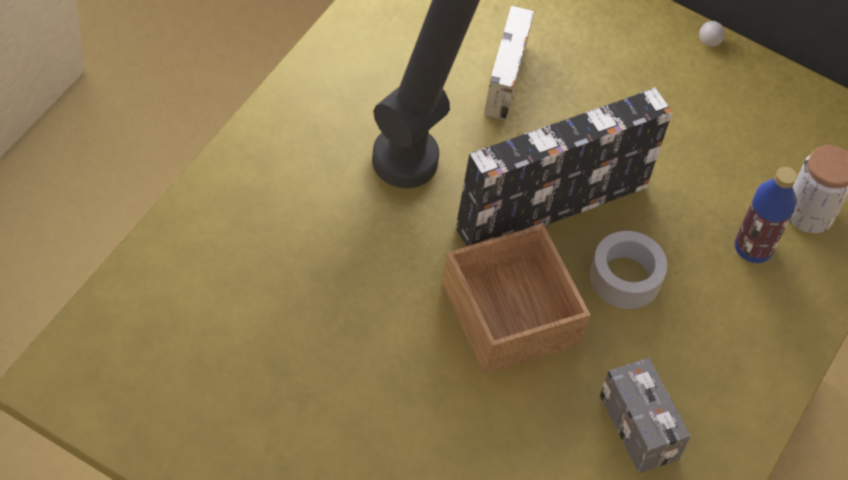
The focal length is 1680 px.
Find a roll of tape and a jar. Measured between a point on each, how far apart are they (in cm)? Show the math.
Roll of tape: pixel (637, 252), depth ≈ 261.1 cm
Jar: pixel (821, 189), depth ≈ 259.0 cm
Difference across the image ≈ 29.7 cm
Depth difference = 261.1 − 259.0 = 2.1 cm
Total distance = √(difference across the image² + depth difference²) = √(29.7² + 2.1²) = 29.8 cm
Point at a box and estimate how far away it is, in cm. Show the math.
Position in the image: (508, 63)
Opposite edges: (493, 116), (523, 9)
Apparent size = √((523 − 493)² + (116 − 9)²) = 111 px
Real size ≈ 18.7 cm
Depth = focal length × real size / apparent size = 1680 × 18.7 / 111 = 283.0 cm
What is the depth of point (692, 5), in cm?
295.9
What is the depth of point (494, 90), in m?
2.705
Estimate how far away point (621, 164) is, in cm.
260.3
